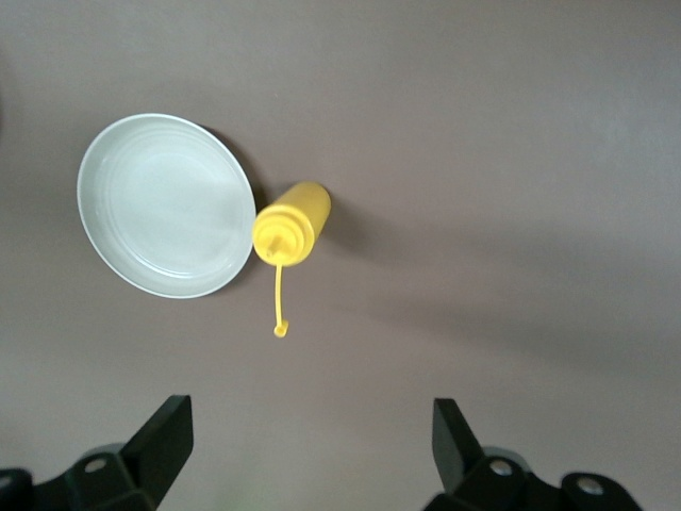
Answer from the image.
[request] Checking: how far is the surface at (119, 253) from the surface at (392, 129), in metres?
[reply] 0.332 m
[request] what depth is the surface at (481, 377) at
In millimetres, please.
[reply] 479 mm
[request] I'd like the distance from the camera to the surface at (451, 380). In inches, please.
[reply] 19.1 in
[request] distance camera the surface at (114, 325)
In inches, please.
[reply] 20.3 in
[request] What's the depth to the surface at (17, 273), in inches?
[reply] 20.1 in
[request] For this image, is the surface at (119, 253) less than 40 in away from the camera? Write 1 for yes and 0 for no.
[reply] 1
